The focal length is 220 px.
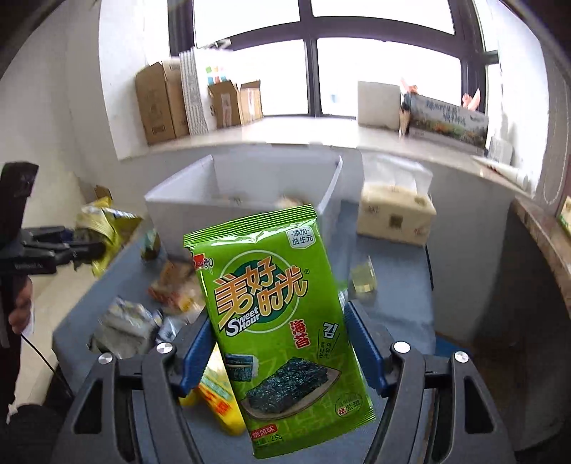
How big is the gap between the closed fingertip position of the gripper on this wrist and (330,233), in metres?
0.227

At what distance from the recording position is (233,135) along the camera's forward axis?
62.0 cm

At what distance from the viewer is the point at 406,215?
0.319 metres

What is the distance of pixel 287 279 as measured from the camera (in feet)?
0.329

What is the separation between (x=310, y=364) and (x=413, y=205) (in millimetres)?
319

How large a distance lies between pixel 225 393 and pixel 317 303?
155mm

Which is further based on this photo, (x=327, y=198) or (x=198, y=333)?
(x=327, y=198)

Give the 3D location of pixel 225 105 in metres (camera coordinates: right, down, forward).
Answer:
(-0.231, -0.584, 0.751)

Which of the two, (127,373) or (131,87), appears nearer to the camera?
(127,373)

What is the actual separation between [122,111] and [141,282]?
893mm

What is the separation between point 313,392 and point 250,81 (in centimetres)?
119.1

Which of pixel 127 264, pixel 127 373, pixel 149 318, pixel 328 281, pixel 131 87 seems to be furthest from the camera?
pixel 131 87

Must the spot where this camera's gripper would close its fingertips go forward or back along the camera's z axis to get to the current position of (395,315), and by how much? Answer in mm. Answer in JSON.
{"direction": "forward", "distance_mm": 115}

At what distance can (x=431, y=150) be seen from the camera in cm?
43.0

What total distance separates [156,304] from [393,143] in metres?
0.602

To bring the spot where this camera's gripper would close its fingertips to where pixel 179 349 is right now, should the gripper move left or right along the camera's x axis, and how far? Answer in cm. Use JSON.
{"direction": "left", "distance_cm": 4.0}

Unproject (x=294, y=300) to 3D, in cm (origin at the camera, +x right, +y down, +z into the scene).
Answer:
(0.6, 2.5, 9.9)

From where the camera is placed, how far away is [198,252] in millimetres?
96

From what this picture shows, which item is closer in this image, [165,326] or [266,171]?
[165,326]

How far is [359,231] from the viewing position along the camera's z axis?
1.233ft

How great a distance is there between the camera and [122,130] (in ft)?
2.283

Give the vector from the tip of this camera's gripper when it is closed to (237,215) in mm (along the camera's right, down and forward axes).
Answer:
(-53, -74, 125)

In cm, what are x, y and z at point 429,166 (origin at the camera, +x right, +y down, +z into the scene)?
(30.8, -16.8, 36.0)

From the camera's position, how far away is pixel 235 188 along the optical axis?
476 millimetres

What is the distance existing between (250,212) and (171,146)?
613mm

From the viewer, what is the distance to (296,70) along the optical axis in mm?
775

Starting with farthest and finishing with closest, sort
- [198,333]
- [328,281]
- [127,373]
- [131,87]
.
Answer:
[131,87] > [328,281] > [198,333] > [127,373]
